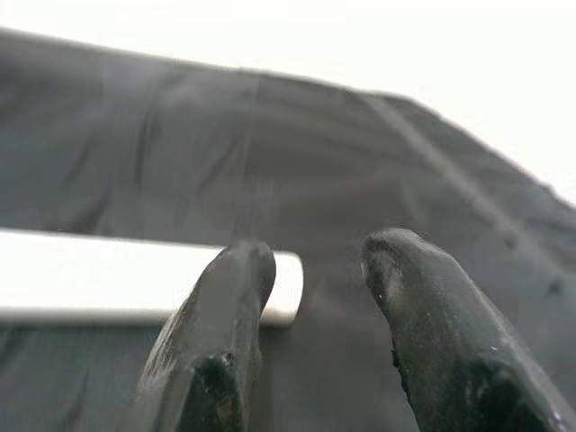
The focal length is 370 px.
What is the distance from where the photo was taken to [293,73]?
0.540 metres

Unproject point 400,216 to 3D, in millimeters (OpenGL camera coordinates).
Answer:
(85, -5, -271)

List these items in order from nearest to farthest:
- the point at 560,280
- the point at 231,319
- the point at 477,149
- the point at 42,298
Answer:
the point at 231,319 < the point at 42,298 < the point at 560,280 < the point at 477,149

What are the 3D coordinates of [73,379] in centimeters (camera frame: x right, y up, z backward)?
(-8.2, -6.6, -14.0)

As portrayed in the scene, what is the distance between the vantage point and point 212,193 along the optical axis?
246mm

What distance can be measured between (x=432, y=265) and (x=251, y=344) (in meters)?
0.039

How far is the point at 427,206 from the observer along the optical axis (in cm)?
28.8

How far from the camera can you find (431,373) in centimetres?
6.5

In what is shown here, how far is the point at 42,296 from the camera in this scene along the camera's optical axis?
0.146m

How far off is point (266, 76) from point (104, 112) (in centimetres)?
24.7

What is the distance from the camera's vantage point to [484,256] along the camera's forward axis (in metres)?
0.248

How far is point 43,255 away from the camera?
153 millimetres

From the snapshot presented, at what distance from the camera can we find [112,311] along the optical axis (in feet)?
0.501

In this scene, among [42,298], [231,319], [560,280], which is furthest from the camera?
[560,280]

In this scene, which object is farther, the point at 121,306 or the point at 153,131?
the point at 153,131

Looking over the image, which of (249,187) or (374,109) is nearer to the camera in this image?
(249,187)

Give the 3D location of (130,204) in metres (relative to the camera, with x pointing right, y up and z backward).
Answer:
(-0.094, 0.003, -0.219)

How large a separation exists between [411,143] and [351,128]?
6.7 cm

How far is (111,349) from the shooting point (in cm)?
15.1

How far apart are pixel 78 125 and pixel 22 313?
6.75 inches

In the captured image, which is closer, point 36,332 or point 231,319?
point 231,319

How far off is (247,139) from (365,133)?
13.8cm

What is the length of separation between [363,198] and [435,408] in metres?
0.223
